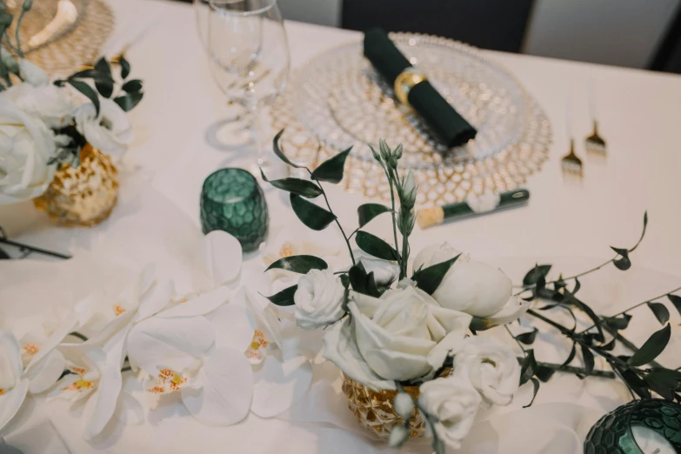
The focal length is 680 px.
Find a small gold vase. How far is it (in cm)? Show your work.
Position in the image: (82, 190)
Edge pixels: (51, 219), (112, 163)
Span in pixels = sqrt((112 - 51)^2 + (219 - 163)^2) = 83 px
True span: about 8.7 cm
Depth = focal length * true span / span in pixels = 680 * 8.7 / 83 = 71.3 cm
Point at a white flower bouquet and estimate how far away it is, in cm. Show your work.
Position in the image: (403, 310)
Edge pixels: (276, 137), (479, 406)
Span in pixels = sqrt((479 - 276)^2 + (406 - 137)^2) = 337 px
True span: about 24.6 cm
Depth = focal length * true span / span in pixels = 680 * 24.6 / 337 = 49.6 cm
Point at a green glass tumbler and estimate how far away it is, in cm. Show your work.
Position in the image: (235, 207)
Edge pixels: (212, 173), (259, 244)
Span in pixels = sqrt((259 - 212)^2 + (244 - 173)^2) = 85 px
True span: about 8.7 cm
Depth = focal length * true span / span in pixels = 680 * 8.7 / 85 = 69.6 cm
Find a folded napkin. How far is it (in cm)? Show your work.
Position in the image: (418, 92)
Edge pixels: (364, 34), (465, 142)
Span in pixels = sqrt((465 - 364)^2 + (142 - 34)^2) = 148 px
True span: about 18.1 cm
Depth = focal length * true span / span in pixels = 680 * 18.1 / 148 = 83.2 cm
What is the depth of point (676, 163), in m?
0.834
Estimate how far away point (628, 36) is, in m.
1.135
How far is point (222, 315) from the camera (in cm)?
62.0
